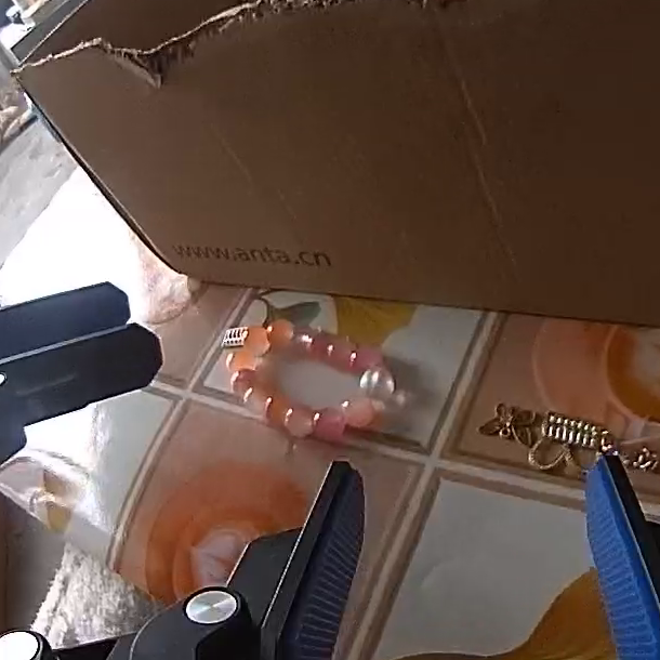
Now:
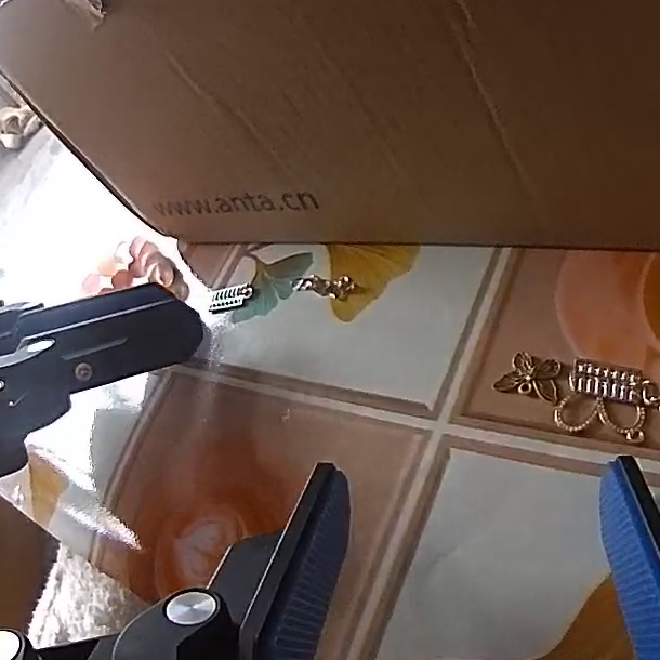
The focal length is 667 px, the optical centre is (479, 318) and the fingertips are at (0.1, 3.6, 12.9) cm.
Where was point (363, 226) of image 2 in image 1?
[368, 284]
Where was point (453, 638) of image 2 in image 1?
[441, 634]
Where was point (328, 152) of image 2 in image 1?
[345, 223]
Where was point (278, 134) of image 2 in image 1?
[305, 205]
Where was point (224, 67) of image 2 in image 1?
[265, 146]
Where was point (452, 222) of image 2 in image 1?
[448, 288]
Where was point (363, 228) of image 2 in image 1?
[367, 286]
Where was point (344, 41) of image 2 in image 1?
[376, 141]
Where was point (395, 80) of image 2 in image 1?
[416, 176]
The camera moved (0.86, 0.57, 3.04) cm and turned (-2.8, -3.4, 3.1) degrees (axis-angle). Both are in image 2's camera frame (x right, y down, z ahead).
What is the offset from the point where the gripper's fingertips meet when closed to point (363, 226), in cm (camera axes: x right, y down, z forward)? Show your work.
Same point in image 1: (368, 284)
Lens distortion: small
With the camera's turn undone = (368, 284) rotated by (2.8, 3.4, -3.1) degrees = (405, 257)
Parallax in x = 405 - 363 = 42 px
Pixels from centre = 405 - 479 = -74 px
Depth = (focal length * move right - pixels from centre * move ahead) / parallax = (667 * 0.86 - (-74) * 3.04) / 42 = (573.62 - (-224.96)) / 42 = 798.58 / 42 = 19.0 cm
Right of the camera = (x - centre x) * depth / focal length = (363 - 479) * 19.0 / 667 = -3.3 cm
Down from the camera = (y - centre y) * depth / focal length = (226 - 318) * 19.0 / 667 = -2.6 cm
Offset = (right, down, depth) - fingertips = (-3.3, -2.6, 19.0) - (0.1, 3.6, 12.9) = (-3.4, -6.2, 6.1) cm
Between the fingers? no
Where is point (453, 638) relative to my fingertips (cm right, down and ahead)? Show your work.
Same point in image 1: (441, 634)
Lens distortion: significant, but it mostly cancels in the depth
With the camera's turn undone = (441, 634) rotated by (2.8, 3.4, -3.1) degrees = (497, 595)
Parallax in x = 497 - 453 = 44 px
Pixels from centre = 497 - 479 = 18 px
Depth = (focal length * move right - pixels from centre * move ahead) / parallax = (667 * 0.86 - 18 * 3.04) / 44 = (573.62 - 54.72) / 44 = 518.9 / 44 = 11.8 cm
Right of the camera: about -0.5 cm
Down from the camera: about 6.2 cm
Offset = (right, down, depth) - fingertips = (-0.5, 6.2, 11.8) - (0.1, 3.6, 12.9) = (-0.6, 2.6, -1.1) cm
Between the fingers? no
